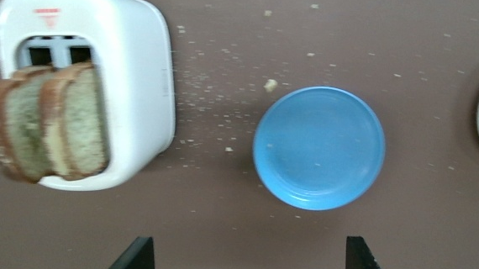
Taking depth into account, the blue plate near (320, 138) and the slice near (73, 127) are 13 in apart.
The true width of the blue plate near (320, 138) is 8 in.
